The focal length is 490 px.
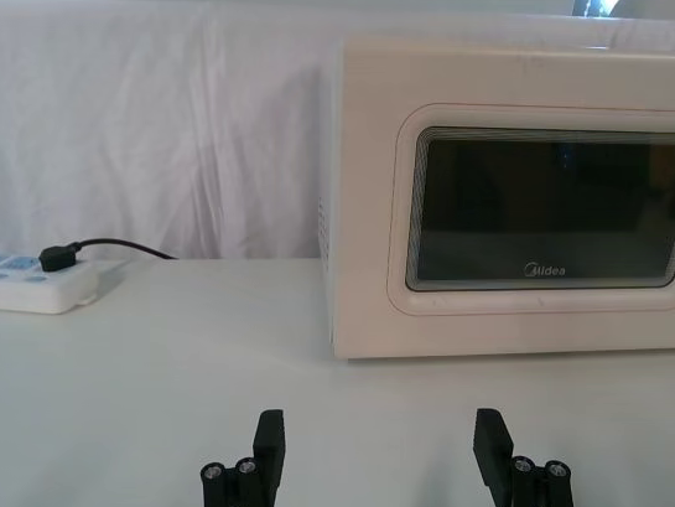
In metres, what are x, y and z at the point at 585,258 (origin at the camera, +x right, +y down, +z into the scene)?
(0.197, 0.004, 0.384)

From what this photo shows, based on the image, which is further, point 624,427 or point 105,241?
point 105,241

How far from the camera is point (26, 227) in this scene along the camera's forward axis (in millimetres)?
659

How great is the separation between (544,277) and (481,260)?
0.057m

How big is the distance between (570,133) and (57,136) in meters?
0.593

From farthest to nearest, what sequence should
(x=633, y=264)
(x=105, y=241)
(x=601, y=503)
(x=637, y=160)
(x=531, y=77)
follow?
(x=105, y=241)
(x=633, y=264)
(x=637, y=160)
(x=531, y=77)
(x=601, y=503)

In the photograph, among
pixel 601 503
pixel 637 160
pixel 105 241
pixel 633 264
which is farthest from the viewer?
pixel 105 241

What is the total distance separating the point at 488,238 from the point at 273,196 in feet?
1.236

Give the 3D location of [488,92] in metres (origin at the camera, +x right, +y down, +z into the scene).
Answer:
(0.099, -0.106, 0.319)

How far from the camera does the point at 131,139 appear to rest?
63.2cm

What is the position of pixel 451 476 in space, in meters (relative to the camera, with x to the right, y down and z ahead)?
(0.070, 0.136, 0.296)

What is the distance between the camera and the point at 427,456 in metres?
0.312

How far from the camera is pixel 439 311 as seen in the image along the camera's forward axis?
1.249ft

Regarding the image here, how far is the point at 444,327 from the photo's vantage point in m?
0.388

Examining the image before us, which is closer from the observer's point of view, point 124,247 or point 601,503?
point 601,503

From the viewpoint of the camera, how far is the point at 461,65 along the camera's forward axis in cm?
31.1

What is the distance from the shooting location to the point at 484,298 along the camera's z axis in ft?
1.256

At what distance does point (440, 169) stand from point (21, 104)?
54.7 centimetres

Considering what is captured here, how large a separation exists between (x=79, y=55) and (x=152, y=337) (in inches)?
14.81

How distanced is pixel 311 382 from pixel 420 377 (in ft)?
0.286

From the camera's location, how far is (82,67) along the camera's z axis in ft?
1.972

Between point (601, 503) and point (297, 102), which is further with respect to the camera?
point (297, 102)

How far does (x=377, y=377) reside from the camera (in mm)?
392
